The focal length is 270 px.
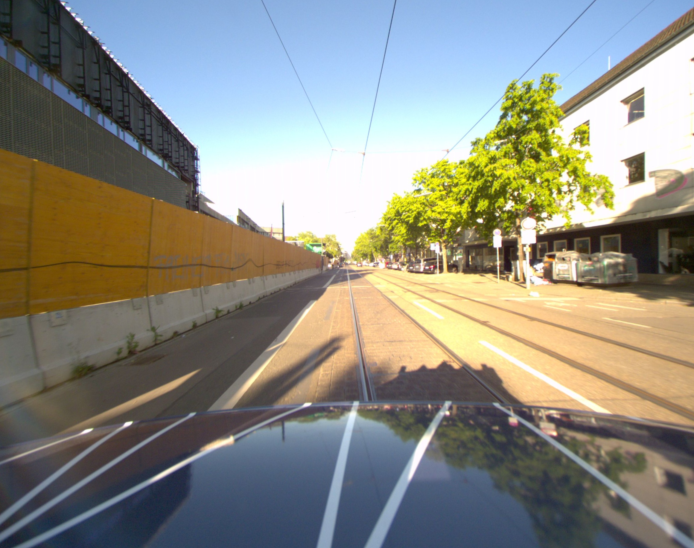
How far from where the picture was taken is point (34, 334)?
3.76 m

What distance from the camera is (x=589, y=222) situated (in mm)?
14592

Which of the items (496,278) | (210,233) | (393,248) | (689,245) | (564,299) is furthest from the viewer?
(393,248)

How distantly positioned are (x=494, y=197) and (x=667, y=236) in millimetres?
10853

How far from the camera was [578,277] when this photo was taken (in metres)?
12.9

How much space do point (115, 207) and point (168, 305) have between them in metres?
2.42

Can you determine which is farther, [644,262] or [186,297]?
[644,262]

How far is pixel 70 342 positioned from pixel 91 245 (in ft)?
4.87

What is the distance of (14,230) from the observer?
3.51 metres

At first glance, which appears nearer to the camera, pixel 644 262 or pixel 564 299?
pixel 564 299

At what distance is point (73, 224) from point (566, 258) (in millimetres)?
17859

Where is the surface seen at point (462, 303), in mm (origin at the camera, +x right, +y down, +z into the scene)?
(4318, 1079, 10000)

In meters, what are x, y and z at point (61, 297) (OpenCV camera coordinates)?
(-4.12, 0.34, 4.11)

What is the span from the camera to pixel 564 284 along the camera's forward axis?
13897mm

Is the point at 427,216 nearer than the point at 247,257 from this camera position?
No

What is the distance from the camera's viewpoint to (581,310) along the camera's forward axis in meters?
8.19

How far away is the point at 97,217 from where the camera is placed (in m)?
4.55

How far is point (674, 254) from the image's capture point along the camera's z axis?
1281 centimetres

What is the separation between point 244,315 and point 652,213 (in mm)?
17656

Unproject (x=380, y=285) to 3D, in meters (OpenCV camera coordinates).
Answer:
(2.24, 0.78, 17.98)

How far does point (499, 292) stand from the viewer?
13160 mm

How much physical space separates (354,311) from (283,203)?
3089 centimetres

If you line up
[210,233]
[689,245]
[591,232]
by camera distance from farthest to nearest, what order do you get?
[591,232] → [689,245] → [210,233]
